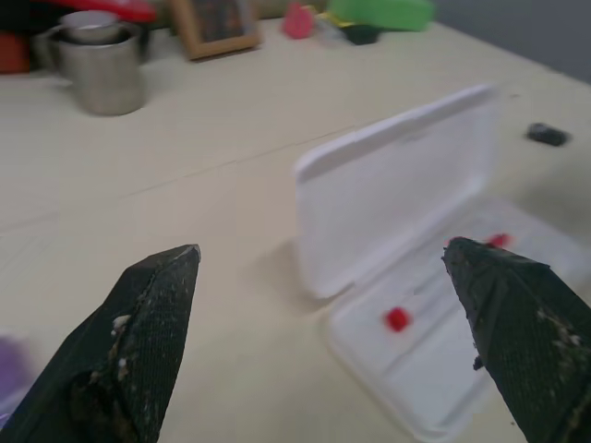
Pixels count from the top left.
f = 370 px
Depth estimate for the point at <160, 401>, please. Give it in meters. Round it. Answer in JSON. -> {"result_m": 0.07}
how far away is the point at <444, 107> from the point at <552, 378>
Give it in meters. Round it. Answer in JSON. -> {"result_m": 0.23}
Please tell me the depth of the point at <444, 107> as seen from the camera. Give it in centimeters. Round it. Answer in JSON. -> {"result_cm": 25}
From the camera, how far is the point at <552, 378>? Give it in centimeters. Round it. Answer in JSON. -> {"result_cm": 6}
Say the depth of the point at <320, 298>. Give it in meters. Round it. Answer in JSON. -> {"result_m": 0.25}
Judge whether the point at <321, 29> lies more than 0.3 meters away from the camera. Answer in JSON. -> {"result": true}
